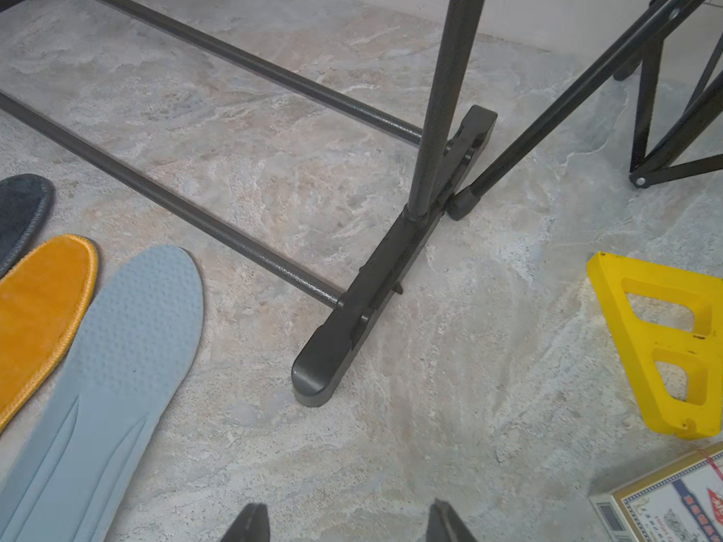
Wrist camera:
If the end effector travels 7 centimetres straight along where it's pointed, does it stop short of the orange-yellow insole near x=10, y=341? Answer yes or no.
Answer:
Yes.
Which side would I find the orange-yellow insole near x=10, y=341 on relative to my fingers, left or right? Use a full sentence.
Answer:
Relative to my fingers, the orange-yellow insole near x=10, y=341 is on my left.
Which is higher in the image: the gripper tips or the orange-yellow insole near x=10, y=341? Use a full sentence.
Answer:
The orange-yellow insole near x=10, y=341 is higher in the image.
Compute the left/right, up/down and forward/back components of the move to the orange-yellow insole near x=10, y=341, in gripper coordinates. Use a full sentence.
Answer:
The TCP reaches the orange-yellow insole near x=10, y=341 after a tool-frame translation of 23.4 centimetres left, 3.7 centimetres down and 14.8 centimetres forward.
